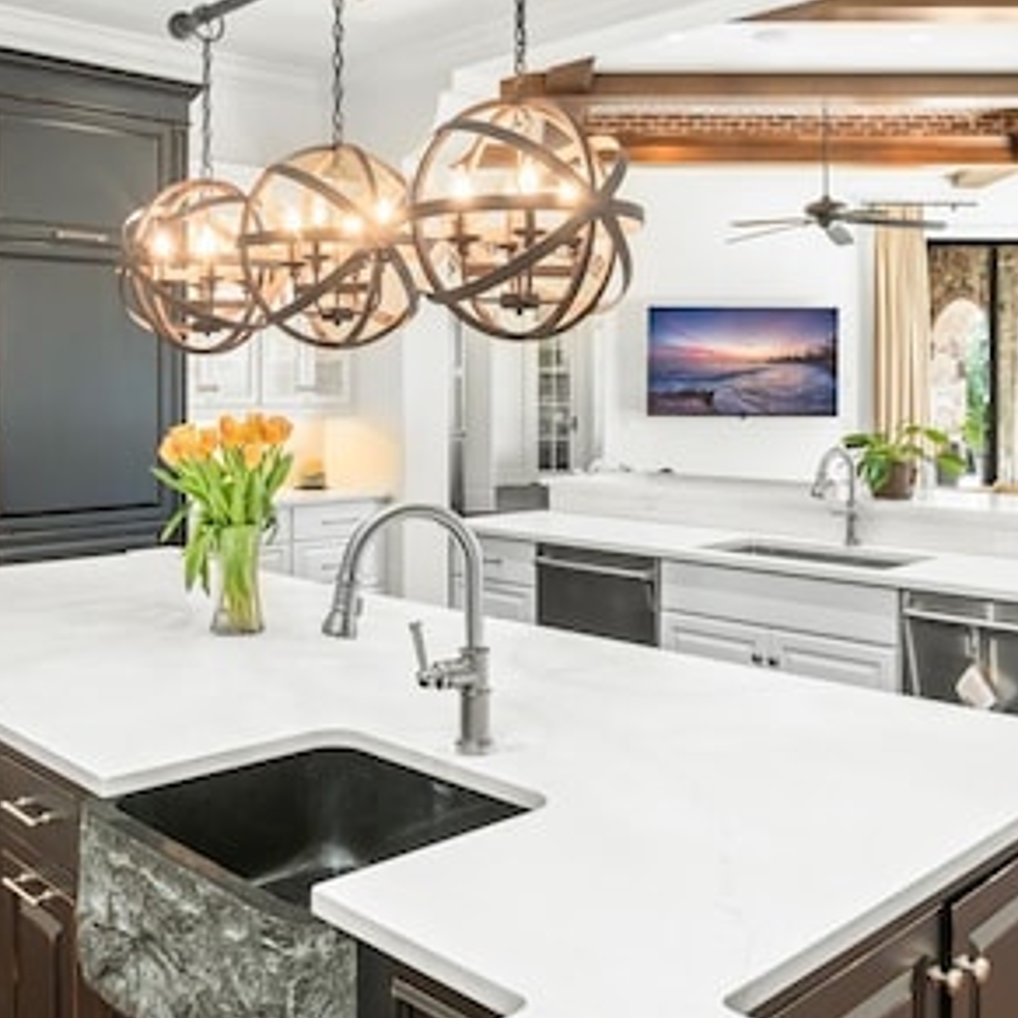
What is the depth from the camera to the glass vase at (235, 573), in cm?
268.9
